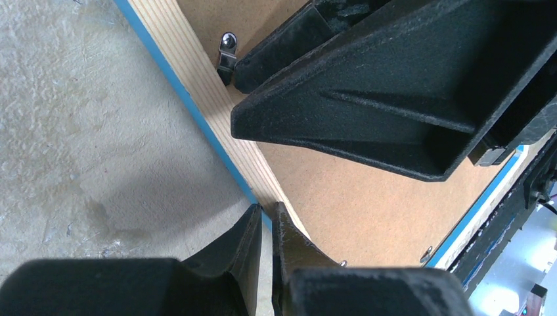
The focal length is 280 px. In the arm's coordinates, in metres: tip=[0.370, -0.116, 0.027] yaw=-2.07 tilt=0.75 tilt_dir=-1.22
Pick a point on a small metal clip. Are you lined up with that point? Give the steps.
Small metal clip: at (228, 41)
Where the gripper would land if lowered vertically: (253, 196)
Gap right in the image ~ -0.017 m
Gap up in the image ~ 0.081 m
Image right, in the arm's axes = (cos(yaw), sin(yaw)) = (cos(-2.07), sin(-2.07)) = (-0.479, -0.878)
Image up, in the arm's axes = (-sin(yaw), cos(yaw)) = (0.878, -0.479)
Move = gap right * image right + gap up * image up = -0.017 * (-0.479, -0.878) + 0.081 * (0.878, -0.479) = (0.079, -0.024) m
New position = tip + move = (0.370, -0.116) + (0.079, -0.024) = (0.449, -0.140) m
Distance to move = sqrt(0.079**2 + (-0.024)**2) = 0.083 m
Lined up (within 0.02 m)? 0.083 >= 0.02, so no
